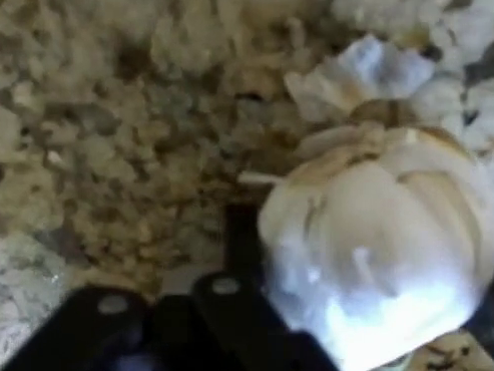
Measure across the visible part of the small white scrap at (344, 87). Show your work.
True span ≈ 2.7 cm
Endpoints: (299, 110), (416, 52)
Apparent span = √((416 − 299)² + (110 − 52)²) = 131 px
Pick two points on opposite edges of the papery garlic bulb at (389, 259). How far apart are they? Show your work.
True span ≈ 4.8 cm
Endpoints: (327, 132), (430, 340)
Apparent span = √((430 − 327)² + (340 − 132)²) = 232 px
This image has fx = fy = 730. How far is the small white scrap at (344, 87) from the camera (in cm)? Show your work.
Depth = focal length × true span ÷ apparent span = 730 × 2.7 ÷ 131 = 15.0 cm
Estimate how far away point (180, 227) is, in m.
0.18
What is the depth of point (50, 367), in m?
0.10
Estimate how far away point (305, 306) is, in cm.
13.7
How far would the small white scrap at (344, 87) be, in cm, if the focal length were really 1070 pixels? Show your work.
Depth = focal length × true span ÷ apparent span = 1070 × 2.7 ÷ 131 = 22.1 cm
